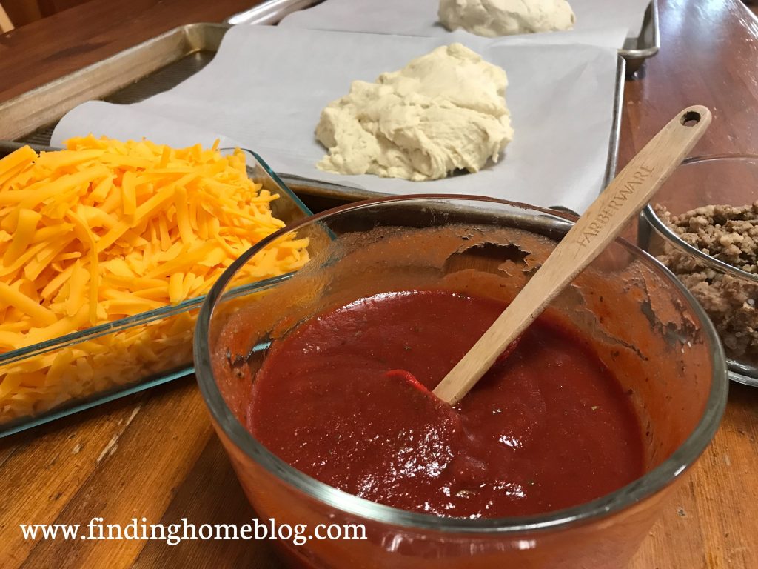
Distance of the red tomato sauce near [435, 442] from the lens in metres?
Answer:
0.319
Tell me how long the clear glass dish rim near [463, 524] is, end to end. Measure in metres.
Answer:
0.155
The red tomato sauce near [435, 442]: how long in metres?
Answer:
0.146
i need the depth for the clear glass dish rim near [463, 524]
Measure in metres.
Answer:
0.256
